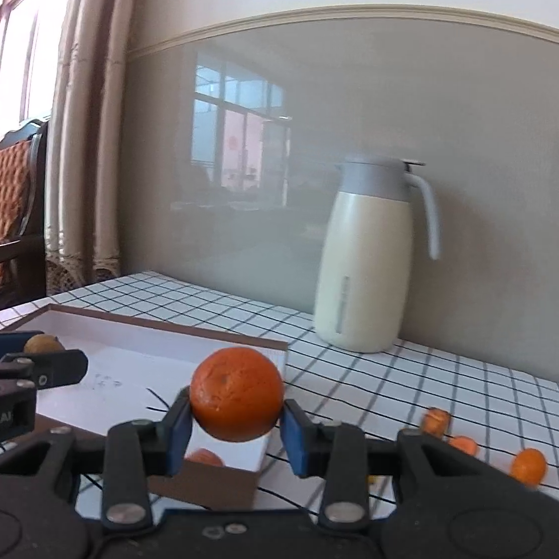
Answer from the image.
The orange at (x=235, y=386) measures 0.036 meters across.
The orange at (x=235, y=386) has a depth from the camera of 0.135 meters.
